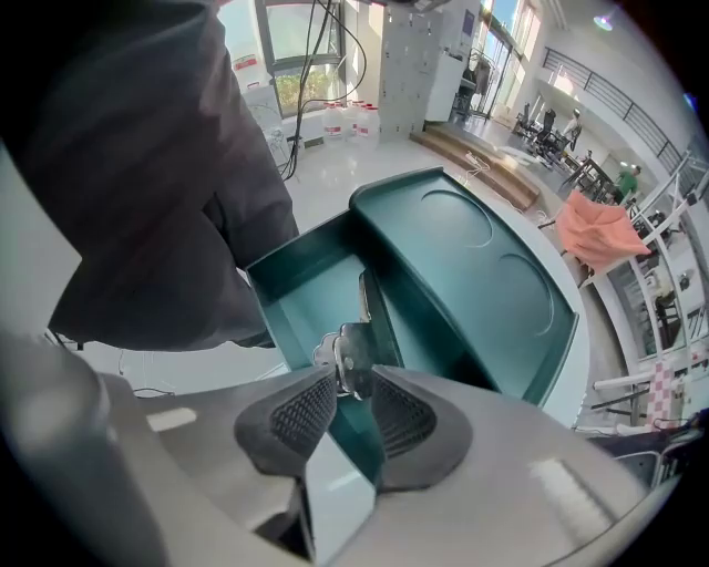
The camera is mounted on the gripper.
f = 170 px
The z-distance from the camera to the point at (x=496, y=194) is 1.47 m.
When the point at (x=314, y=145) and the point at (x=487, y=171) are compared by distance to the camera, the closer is the point at (x=487, y=171).
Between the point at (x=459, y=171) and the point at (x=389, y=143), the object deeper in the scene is the point at (x=389, y=143).
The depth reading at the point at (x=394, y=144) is 1.92 m.
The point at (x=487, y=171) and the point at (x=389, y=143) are 1.38 m apart.
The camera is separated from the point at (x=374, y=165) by 1.69 m.
